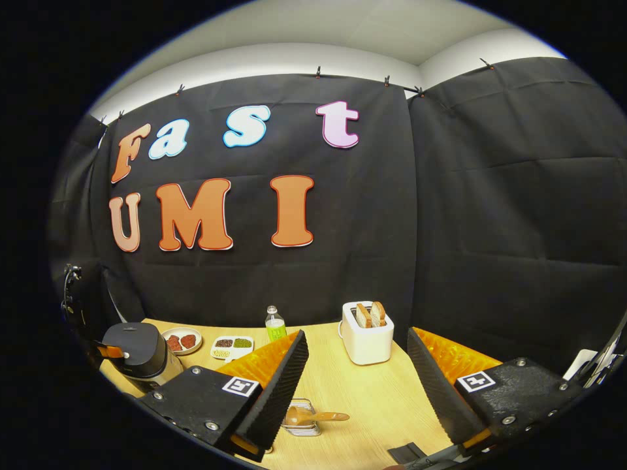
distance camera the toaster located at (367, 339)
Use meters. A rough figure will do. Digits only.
0.48
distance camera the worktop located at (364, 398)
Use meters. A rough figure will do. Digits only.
0.35
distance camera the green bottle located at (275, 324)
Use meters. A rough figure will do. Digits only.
0.59
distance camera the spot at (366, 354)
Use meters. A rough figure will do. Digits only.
0.49
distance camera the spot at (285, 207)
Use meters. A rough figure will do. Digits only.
0.81
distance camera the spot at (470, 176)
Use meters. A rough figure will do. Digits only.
0.61
